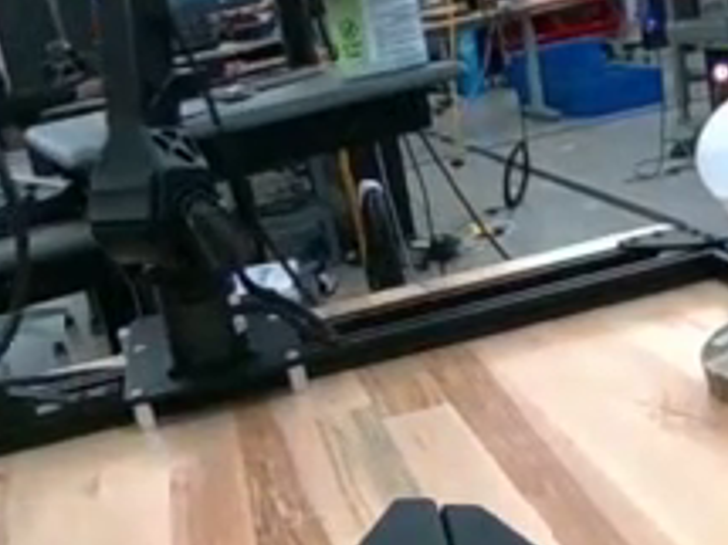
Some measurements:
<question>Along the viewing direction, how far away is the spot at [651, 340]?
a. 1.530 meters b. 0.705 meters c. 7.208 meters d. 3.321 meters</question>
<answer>b</answer>
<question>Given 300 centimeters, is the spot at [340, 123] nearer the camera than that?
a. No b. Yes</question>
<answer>b</answer>
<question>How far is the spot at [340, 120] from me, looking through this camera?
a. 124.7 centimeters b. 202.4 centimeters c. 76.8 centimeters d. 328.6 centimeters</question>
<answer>a</answer>
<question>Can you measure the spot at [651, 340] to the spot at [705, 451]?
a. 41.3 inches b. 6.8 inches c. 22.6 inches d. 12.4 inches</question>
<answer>b</answer>
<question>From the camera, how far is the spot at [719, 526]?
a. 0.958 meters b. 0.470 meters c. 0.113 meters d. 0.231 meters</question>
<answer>b</answer>
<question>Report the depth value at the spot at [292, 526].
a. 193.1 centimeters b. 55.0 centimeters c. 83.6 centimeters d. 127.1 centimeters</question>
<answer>b</answer>
